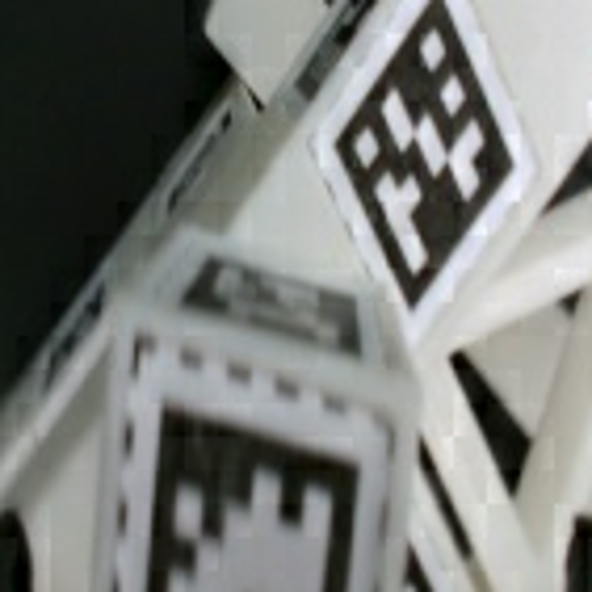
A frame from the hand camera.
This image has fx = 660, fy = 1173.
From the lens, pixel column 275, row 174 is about 4 inches away.
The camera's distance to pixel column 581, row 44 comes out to 4 inches.
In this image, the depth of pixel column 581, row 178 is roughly 9 inches.
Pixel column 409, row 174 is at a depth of 4 inches.
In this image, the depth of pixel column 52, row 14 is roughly 7 inches.
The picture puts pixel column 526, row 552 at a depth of 5 inches.
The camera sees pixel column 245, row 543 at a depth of 3 inches.
